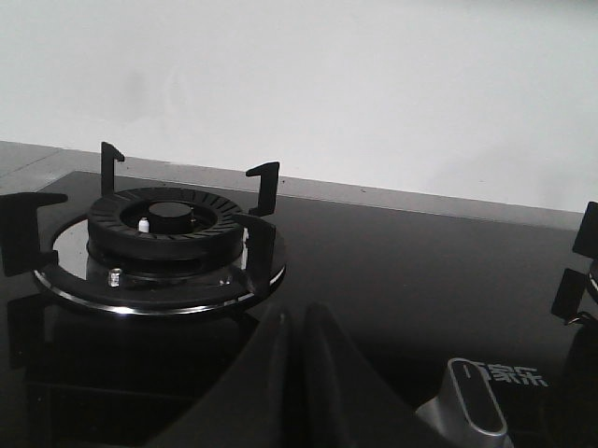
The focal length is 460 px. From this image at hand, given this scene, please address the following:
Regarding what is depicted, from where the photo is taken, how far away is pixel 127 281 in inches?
11.32

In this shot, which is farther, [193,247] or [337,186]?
[337,186]

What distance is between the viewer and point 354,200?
549 millimetres

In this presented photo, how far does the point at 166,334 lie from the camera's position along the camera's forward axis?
26.2cm

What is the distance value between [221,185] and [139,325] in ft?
0.954

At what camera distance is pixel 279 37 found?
549 mm

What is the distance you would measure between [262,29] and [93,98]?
0.223 meters

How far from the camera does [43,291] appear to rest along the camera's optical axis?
0.922ft

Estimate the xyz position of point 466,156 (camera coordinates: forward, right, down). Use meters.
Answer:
(0.598, 0.216, -0.064)

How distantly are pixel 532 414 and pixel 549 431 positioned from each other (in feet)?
0.037

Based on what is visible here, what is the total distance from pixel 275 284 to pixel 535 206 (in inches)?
17.71

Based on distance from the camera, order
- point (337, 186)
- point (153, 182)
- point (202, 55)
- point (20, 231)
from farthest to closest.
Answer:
point (337, 186) → point (202, 55) → point (153, 182) → point (20, 231)

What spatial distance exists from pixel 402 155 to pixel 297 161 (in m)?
0.136

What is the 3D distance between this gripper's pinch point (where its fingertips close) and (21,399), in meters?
0.161

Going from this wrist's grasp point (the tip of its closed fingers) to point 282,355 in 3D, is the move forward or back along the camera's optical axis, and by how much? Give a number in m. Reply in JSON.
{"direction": "back", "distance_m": 0.028}

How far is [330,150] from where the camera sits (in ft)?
1.947

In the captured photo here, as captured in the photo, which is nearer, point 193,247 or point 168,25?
point 193,247

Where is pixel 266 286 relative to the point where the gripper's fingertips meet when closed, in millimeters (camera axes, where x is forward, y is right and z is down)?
(169, -20, 17)

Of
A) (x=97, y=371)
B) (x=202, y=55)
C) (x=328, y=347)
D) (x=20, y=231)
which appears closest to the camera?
(x=328, y=347)

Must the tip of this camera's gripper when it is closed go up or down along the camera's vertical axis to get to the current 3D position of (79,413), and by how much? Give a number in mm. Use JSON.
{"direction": "down", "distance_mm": 58}

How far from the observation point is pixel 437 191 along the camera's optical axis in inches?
24.16

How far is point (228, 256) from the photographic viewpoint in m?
0.322

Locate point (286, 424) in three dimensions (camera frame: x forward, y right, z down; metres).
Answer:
(0.211, -0.006, 0.100)

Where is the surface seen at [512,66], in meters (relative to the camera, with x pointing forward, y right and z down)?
(0.562, 0.257, -0.168)

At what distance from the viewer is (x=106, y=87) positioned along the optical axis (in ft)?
1.855

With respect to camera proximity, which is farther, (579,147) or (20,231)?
(579,147)

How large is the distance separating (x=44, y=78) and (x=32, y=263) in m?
0.371
